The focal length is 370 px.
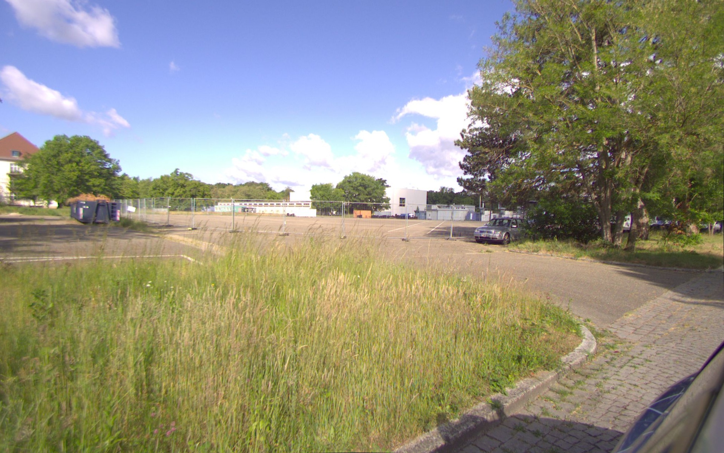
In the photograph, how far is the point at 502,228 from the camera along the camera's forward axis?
1981cm

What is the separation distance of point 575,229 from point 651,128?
629cm

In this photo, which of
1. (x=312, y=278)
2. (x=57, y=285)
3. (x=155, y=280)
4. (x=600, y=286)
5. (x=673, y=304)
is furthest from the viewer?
(x=600, y=286)

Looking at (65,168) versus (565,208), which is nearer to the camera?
(565,208)

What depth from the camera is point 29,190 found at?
7243cm

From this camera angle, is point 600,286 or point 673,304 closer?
point 673,304

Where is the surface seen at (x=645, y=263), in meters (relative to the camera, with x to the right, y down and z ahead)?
(9.86, 1.35, 12.80)

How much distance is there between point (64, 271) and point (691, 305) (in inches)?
398

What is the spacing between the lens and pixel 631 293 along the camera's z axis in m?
7.86

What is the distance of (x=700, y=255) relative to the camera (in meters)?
13.9

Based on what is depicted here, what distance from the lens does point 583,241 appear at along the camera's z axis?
16.8 metres

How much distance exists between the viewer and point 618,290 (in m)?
7.90

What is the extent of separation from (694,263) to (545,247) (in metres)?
4.76

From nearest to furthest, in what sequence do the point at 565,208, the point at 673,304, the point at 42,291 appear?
1. the point at 42,291
2. the point at 673,304
3. the point at 565,208

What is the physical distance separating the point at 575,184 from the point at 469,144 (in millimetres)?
7326

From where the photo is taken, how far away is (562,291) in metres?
7.66

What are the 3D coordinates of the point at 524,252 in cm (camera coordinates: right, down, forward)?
(712, 125, 1596)

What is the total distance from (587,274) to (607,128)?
6.81 metres

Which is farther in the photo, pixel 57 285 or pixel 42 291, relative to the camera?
pixel 57 285

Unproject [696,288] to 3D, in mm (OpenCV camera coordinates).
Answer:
(8058, 1512, 8881)

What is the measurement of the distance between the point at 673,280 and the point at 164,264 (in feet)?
39.7

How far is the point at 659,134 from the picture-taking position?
10917 mm

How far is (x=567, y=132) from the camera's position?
16.8 metres
